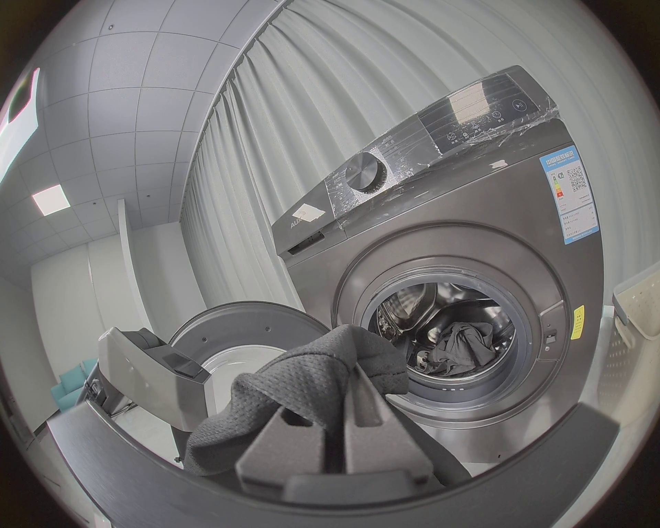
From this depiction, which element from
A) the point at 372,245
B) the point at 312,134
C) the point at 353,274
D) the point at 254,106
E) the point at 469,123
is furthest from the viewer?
the point at 254,106

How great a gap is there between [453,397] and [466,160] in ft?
1.508

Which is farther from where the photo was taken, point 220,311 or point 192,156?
point 192,156

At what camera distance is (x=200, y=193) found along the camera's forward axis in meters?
2.178

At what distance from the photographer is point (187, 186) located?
2671 millimetres

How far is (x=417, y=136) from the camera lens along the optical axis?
8.00 inches

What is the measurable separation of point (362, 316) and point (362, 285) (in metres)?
0.069

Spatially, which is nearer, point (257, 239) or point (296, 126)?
point (296, 126)

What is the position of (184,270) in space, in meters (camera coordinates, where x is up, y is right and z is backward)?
(-0.151, -3.158, -3.197)

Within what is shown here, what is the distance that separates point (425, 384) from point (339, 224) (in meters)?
0.442

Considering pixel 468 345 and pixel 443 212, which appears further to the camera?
pixel 468 345

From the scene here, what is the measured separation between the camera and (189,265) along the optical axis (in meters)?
3.313

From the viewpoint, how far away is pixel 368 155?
0.244m

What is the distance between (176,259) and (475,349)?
4.688m

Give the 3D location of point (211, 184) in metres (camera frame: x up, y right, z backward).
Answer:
(0.969, -1.465, -1.833)

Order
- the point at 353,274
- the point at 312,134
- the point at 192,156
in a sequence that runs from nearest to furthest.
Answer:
the point at 353,274, the point at 312,134, the point at 192,156

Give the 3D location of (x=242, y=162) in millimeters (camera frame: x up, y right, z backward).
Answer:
(868, -761, -1315)

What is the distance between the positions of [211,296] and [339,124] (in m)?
3.174

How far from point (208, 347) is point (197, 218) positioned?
9.990 ft

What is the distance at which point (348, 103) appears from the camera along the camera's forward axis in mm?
748

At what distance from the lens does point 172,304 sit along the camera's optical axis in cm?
279.1

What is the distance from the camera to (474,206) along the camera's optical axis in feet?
0.616

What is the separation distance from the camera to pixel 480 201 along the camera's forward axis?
18.1 centimetres
